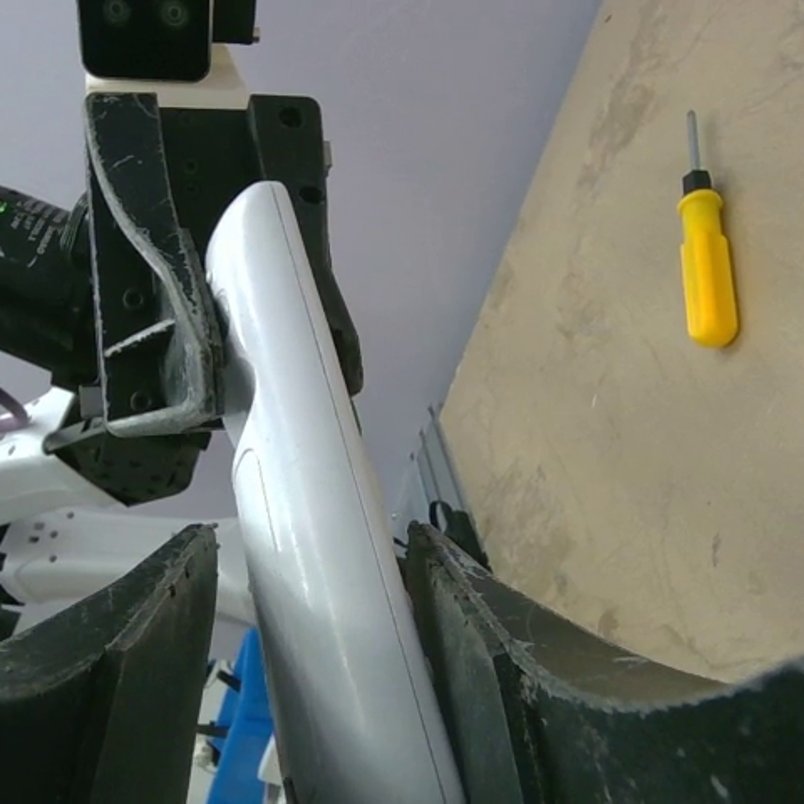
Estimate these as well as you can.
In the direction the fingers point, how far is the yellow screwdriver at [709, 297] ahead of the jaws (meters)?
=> 0.167 meters
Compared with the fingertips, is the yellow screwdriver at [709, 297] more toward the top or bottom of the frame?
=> top
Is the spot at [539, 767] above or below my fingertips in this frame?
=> below
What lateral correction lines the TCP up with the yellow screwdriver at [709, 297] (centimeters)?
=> 17.2 centimeters to the right
